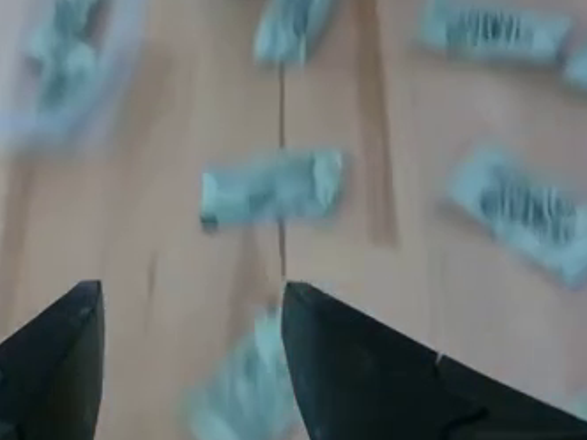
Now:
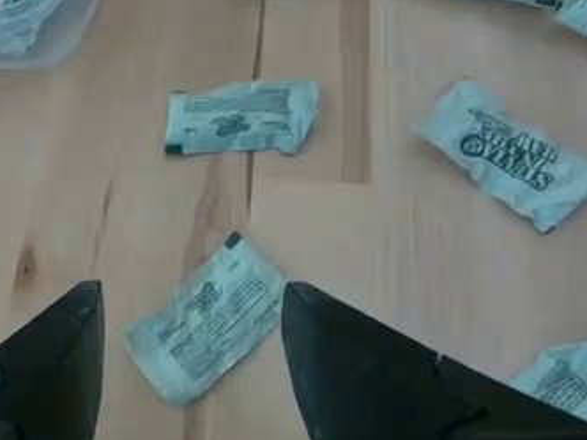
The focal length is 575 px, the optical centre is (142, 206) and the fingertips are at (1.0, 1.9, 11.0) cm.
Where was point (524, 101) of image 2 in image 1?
[539, 157]
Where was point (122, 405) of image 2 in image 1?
out of view
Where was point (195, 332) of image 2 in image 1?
[244, 401]
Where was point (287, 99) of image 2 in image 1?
[312, 169]
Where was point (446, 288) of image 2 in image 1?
[478, 344]
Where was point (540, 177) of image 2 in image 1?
[560, 231]
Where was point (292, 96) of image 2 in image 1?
[317, 166]
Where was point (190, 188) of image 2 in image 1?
[227, 258]
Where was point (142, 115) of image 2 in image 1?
[176, 189]
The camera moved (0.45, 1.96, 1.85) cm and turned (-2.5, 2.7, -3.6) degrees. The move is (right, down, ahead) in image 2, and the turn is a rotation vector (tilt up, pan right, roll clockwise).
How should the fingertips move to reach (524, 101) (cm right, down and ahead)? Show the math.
Same point in image 1: (539, 157)
Lens distortion: small
Corrected for the turn = (539, 157) rotated by (2.5, -2.7, 3.6) degrees = (505, 157)
Disparity in y = 157 - 101 = 56 px
Pixels from centre = 157 - 206 = -49 px
Depth = (focal length * move down - pixels from centre * move ahead) / disparity = (575 * 1.96 - (-49) * 1.85) / 56 = (1127 - (-90.65)) / 56 = 1217.65 / 56 = 21.7 cm
Right of the camera ≈ 14.6 cm
Down from the camera ≈ -4.1 cm
Offset = (right, down, depth) - fingertips = (14.6, -4.1, 21.7) - (1.0, 1.9, 11.0) = (13.6, -6.0, 10.7) cm
Between the fingers? no
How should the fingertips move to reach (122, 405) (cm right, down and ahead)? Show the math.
Same point in image 1: out of view, so can't triangulate
Estimated depth ≈ 19.8 cm
Right of the camera = (x - centre x) * depth / focal length = (122 - 142) * 19.8 / 575 = -0.7 cm
Down from the camera = (y - centre y) * depth / focal length = (405 - 206) * 19.8 / 575 = 6.9 cm
Offset = (right, down, depth) - fingertips = (-0.7, 6.9, 19.8) - (1.0, 1.9, 11.0) = (-1.7, 5.0, 8.8) cm
Between the fingers? no
